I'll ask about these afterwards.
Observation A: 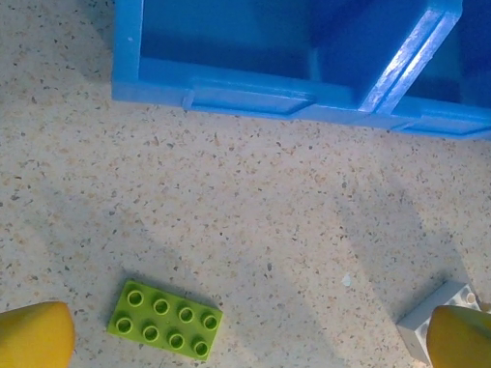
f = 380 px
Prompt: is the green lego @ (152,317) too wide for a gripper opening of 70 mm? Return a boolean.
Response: False

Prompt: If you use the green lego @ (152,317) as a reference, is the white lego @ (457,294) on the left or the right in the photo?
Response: Right

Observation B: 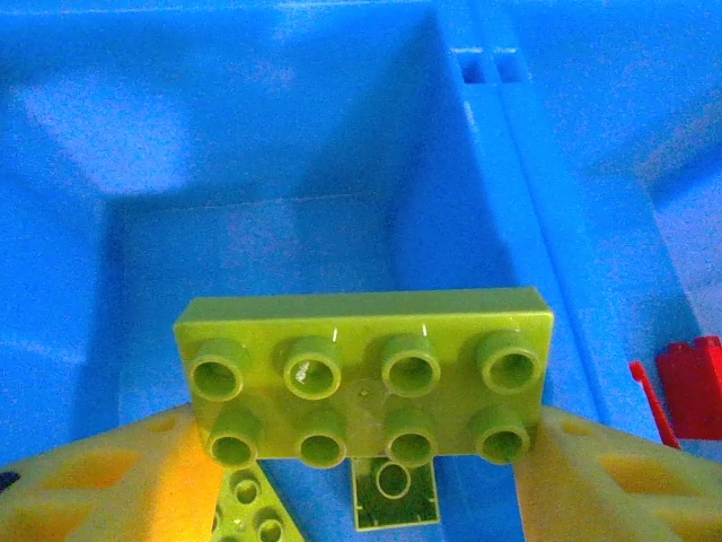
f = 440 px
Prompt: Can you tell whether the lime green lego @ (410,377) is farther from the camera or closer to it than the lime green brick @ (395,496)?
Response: Closer

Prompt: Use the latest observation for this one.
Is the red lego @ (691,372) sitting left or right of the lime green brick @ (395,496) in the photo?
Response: Right

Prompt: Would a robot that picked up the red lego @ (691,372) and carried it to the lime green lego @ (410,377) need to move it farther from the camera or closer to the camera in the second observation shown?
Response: Closer

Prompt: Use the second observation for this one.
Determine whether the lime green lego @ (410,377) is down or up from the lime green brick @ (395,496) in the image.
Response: Up

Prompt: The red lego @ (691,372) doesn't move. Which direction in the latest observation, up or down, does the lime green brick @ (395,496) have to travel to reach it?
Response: Up

